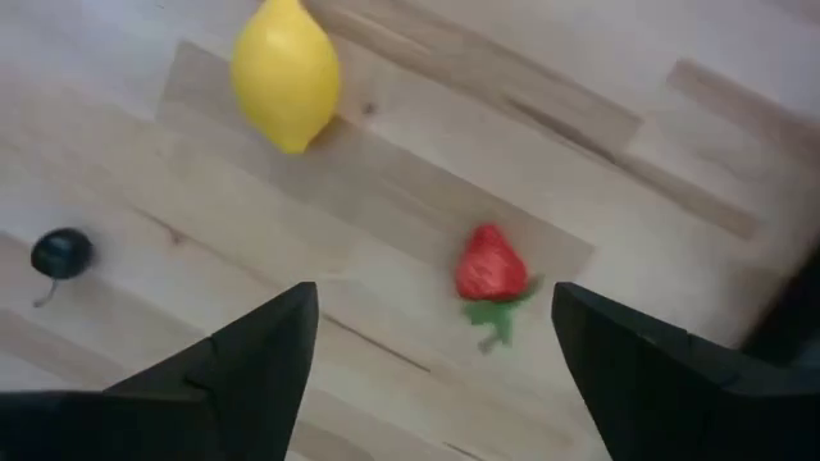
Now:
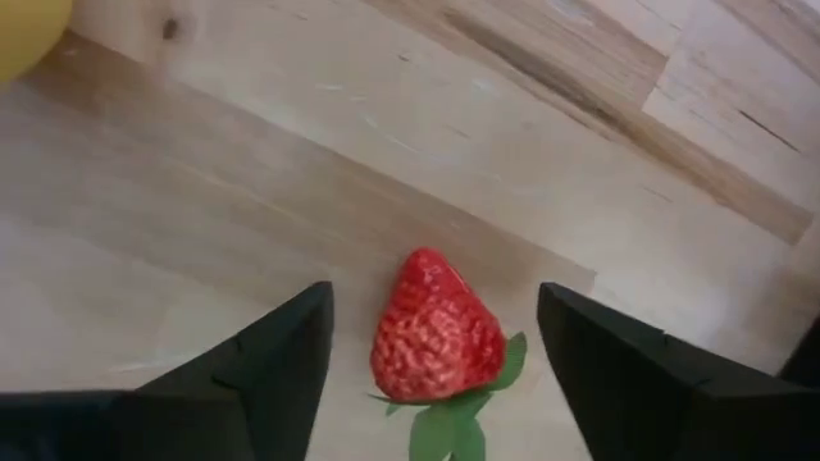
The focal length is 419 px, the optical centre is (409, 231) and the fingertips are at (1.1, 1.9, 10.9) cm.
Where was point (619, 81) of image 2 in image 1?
[610, 133]
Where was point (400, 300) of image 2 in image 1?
[478, 251]
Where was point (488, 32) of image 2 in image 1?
[532, 108]
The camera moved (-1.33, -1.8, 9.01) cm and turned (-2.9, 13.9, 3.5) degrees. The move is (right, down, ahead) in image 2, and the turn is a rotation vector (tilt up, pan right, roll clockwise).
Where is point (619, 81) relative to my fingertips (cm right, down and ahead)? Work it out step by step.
Match in image 1: (610, 133)
Lens distortion: small
Corrected for the turn = (610, 133) rotated by (2.9, -13.9, -3.5) degrees = (491, 111)
Parallax in x = 491 - 619 = -128 px
Pixels from centre = 491 - 409 = 82 px
Depth = (focal length * move right - pixels from centre * move ahead) / parallax = (419 * (-1.33) - 82 * 9.01) / (-128) = (-557.27 - 738.82) / (-128) = -1296.09 / (-128) = 10.1 cm
Right of the camera = (x - centre x) * depth / focal length = (619 - 409) * 10.1 / 419 = 5.1 cm
Down from the camera = (y - centre y) * depth / focal length = (81 - 231) * 10.1 / 419 = -3.6 cm
From the fingertips = (right, down, depth) - fingertips = (5.1, -3.6, 10.1) - (1.1, 1.9, 10.9) = (4.0, -5.5, -0.8) cm
Between the fingers? no
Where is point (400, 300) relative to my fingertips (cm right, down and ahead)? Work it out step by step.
Match in image 1: (478, 251)
Lens distortion: small
Corrected for the turn = (478, 251) rotated by (2.9, -13.9, -3.5) degrees = (376, 228)
Parallax in y = 228 - 300 = -72 px
Pixels from centre = 228 - 231 = -3 px
Depth = (focal length * move down - pixels from centre * move ahead) / parallax = (419 * (-1.8) - (-3) * 9.01) / (-72) = (-754.2 - (-27.03)) / (-72) = -727.17 / (-72) = 10.1 cm
Right of the camera = (x - centre x) * depth / focal length = (400 - 409) * 10.1 / 419 = -0.2 cm
Down from the camera = (y - centre y) * depth / focal length = (300 - 231) * 10.1 / 419 = 1.7 cm
From the fingertips = (right, down, depth) - fingertips = (-0.2, 1.7, 10.1) - (1.1, 1.9, 10.9) = (-1.3, -0.2, -0.8) cm
Between the fingers? yes
